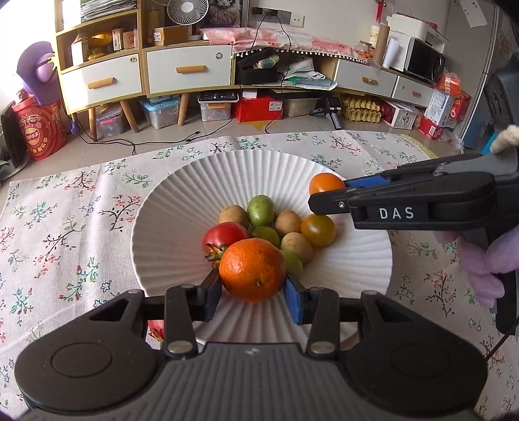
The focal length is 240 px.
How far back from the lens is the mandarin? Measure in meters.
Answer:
about 0.131 m
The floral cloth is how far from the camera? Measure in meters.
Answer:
about 0.213 m
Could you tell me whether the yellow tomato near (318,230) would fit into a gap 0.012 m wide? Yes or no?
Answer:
no
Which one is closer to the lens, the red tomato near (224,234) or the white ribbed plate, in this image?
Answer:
the red tomato
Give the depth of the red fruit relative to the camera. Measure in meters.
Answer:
about 0.141 m
